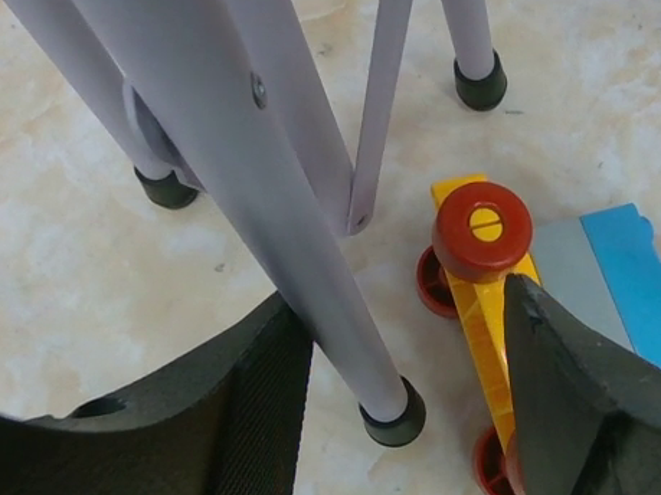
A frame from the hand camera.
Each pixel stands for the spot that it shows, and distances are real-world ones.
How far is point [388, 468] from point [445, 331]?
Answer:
5.0 cm
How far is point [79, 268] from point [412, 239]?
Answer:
12.9 cm
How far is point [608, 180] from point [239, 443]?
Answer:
18.9 cm
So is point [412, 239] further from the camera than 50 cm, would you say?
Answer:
No
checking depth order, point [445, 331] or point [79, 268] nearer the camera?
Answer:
Point [445, 331]
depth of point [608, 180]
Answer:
22.4 cm
